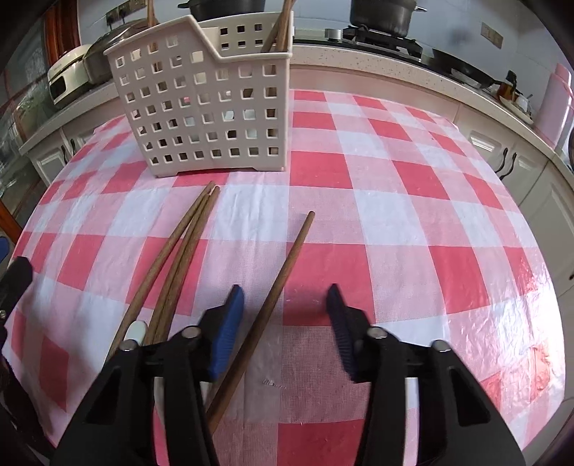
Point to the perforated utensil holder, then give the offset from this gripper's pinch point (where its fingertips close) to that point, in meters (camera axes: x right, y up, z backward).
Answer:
[201,108], offset (-0.068, 0.137, -0.012)

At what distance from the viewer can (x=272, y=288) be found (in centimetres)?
13.2

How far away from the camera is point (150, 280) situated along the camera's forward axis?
13.2 cm

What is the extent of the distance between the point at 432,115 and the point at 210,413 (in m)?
0.56

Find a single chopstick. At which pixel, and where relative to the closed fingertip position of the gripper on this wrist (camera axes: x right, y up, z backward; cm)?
[287, 272], offset (-0.2, 1.4, -1.0)

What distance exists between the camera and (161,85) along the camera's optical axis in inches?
4.76

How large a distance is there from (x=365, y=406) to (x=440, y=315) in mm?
78

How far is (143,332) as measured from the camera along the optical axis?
0.11 m

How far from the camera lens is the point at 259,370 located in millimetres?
104

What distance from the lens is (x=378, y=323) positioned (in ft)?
0.39

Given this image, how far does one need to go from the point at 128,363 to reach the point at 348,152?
0.821 feet

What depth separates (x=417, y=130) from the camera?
282 mm

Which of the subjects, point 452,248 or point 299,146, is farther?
point 299,146

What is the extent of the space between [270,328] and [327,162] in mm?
164

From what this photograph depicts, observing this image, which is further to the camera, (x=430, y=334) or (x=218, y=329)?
(x=430, y=334)

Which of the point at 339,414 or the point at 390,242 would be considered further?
the point at 390,242

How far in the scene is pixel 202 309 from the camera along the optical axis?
0.406ft

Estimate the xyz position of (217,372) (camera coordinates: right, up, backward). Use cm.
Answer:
(-2.5, -4.9, -6.7)

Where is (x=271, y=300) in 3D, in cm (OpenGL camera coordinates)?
(-1.0, -3.7, -12.7)
